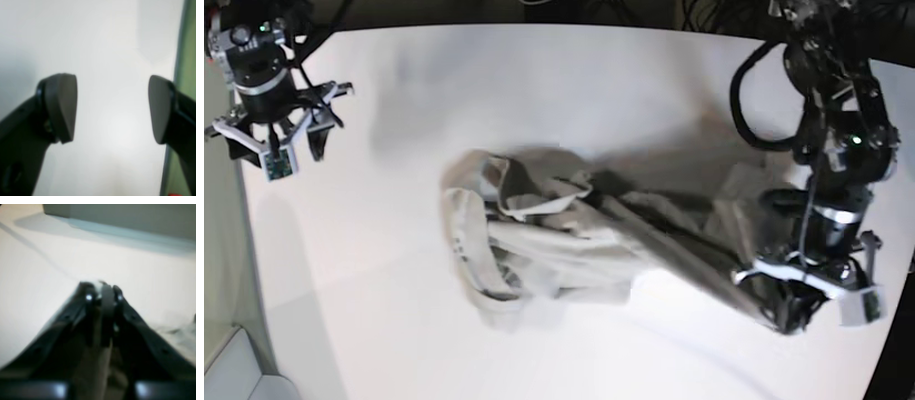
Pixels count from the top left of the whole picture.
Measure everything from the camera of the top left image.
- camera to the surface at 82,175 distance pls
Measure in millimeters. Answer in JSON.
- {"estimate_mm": 211}
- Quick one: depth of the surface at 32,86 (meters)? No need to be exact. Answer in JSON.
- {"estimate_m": 0.20}
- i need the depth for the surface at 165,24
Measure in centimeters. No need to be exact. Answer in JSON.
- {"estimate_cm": 28}
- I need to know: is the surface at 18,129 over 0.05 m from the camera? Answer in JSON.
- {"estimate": true}
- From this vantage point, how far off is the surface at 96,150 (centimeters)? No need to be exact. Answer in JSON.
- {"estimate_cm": 22}
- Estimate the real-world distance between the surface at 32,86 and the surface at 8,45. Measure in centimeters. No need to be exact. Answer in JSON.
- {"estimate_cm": 5}
